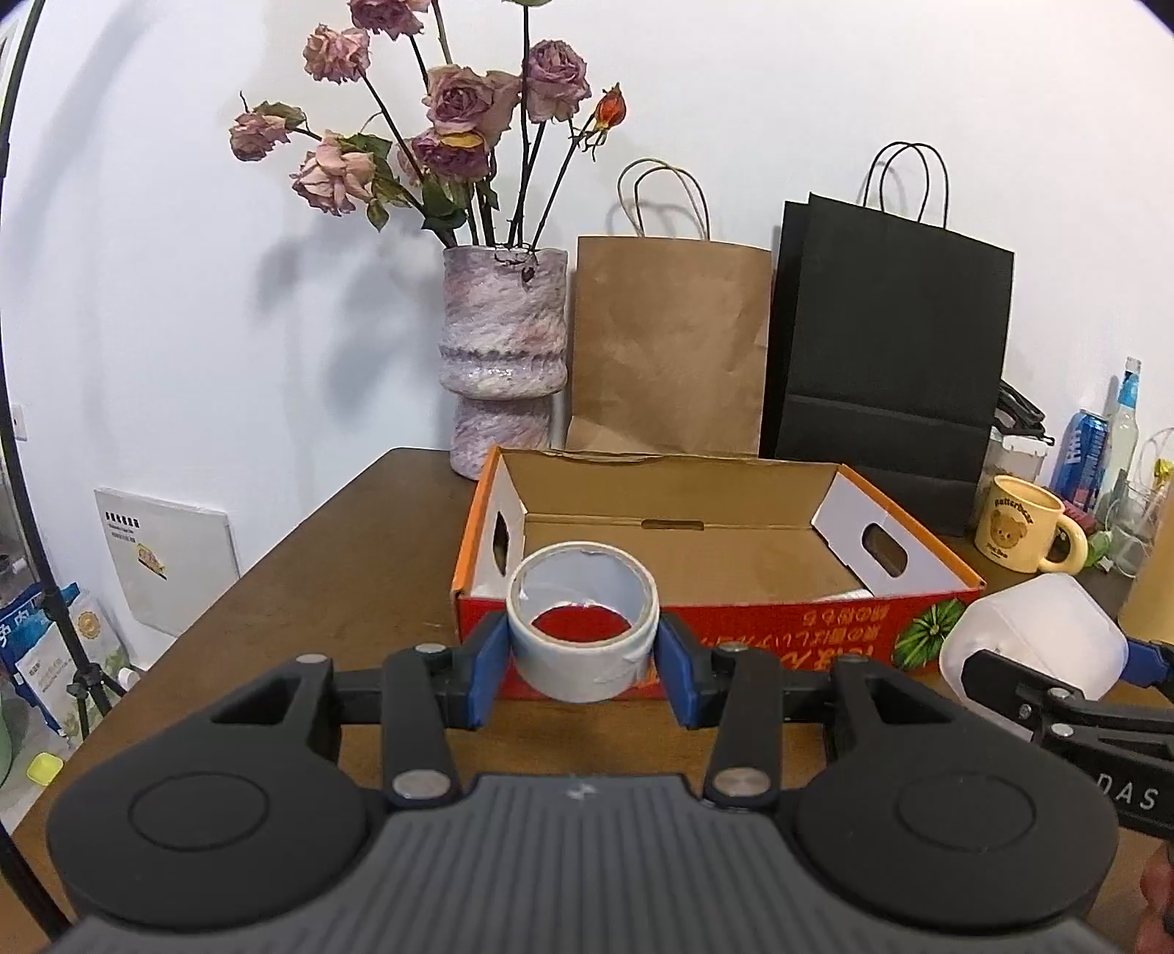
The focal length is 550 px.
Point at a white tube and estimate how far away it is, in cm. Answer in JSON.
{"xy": [564, 574], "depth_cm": 16.3}
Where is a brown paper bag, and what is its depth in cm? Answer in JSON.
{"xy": [670, 316], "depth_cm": 53.2}
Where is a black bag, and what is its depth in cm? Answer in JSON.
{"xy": [890, 312], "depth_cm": 45.6}
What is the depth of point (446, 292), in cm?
50.2
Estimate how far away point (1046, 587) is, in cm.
16.0
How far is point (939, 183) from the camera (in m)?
0.478
